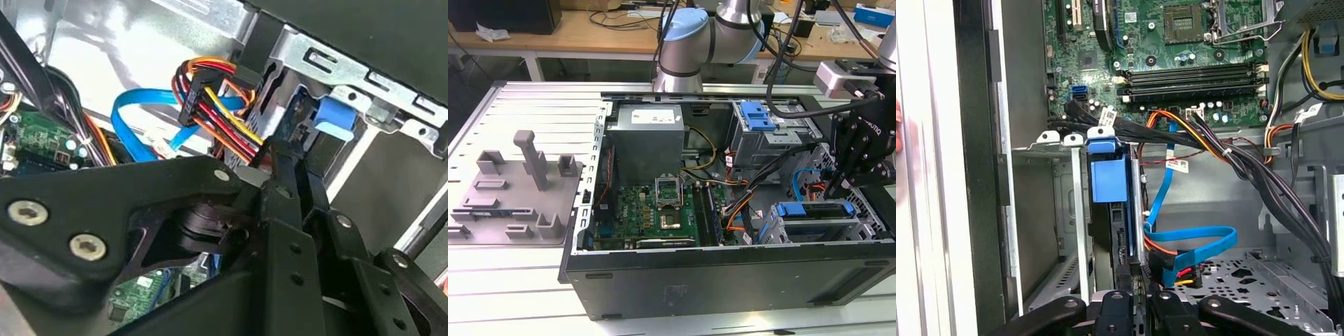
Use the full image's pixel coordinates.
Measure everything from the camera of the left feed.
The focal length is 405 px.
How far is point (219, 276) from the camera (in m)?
0.09
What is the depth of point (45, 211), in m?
0.07
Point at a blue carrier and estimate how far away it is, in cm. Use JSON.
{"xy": [330, 117], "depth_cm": 16.4}
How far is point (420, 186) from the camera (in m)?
0.20
